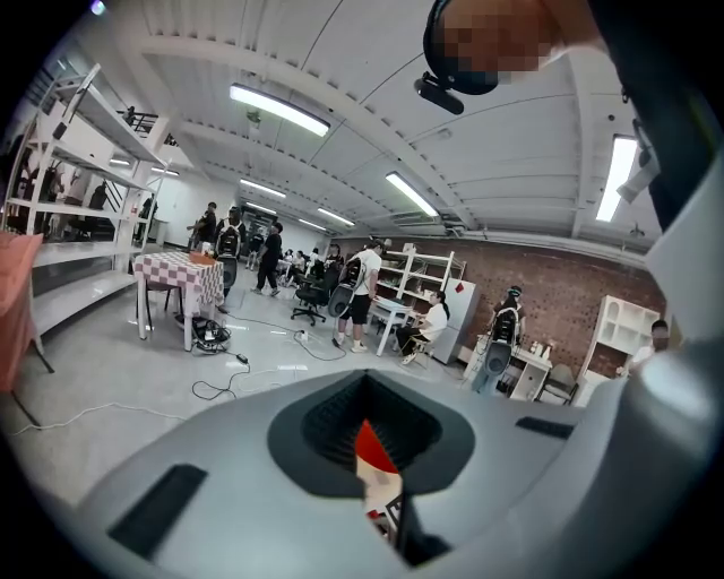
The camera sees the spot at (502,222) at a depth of 257.1 cm.
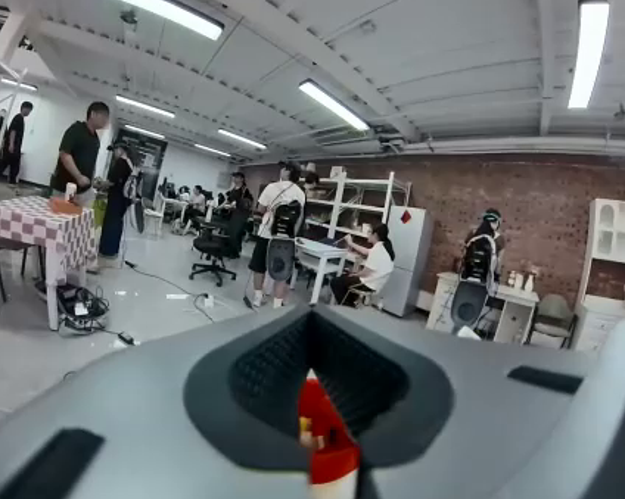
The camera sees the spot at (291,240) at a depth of 217.9 cm.
